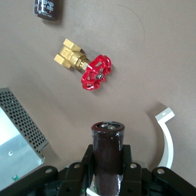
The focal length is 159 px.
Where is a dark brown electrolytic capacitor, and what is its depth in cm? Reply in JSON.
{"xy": [108, 136], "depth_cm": 12.8}
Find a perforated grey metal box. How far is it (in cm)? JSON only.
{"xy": [11, 130], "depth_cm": 21.4}
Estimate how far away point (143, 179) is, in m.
0.11
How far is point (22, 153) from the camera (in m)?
0.22
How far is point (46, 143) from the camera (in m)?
0.25
